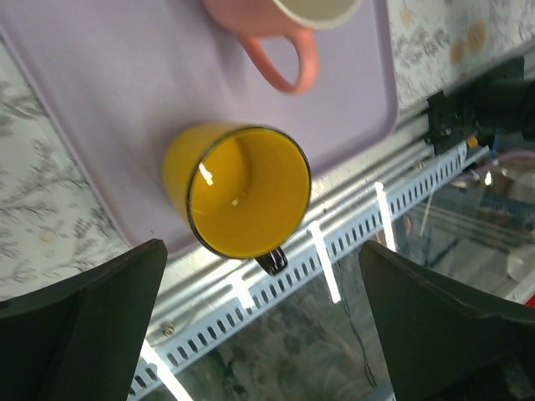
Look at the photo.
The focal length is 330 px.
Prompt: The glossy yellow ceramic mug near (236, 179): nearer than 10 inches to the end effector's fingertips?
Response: yes

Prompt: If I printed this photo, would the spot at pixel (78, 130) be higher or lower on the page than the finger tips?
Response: higher

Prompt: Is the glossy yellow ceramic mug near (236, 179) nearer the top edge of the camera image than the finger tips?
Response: yes

